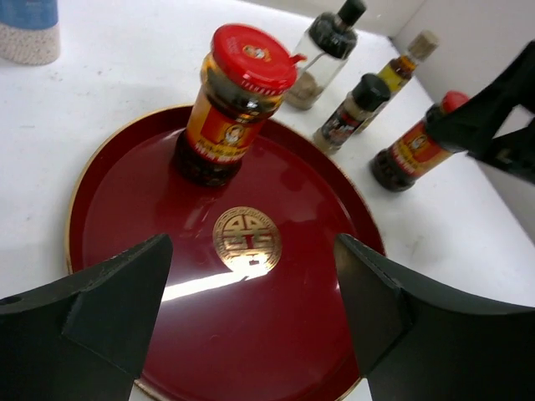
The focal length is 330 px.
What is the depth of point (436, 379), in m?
0.066
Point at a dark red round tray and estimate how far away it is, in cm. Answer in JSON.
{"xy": [252, 327], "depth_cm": 27.2}
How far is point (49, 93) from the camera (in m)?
0.301
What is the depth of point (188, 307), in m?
0.258
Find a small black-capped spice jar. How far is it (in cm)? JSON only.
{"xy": [370, 93], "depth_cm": 35.7}
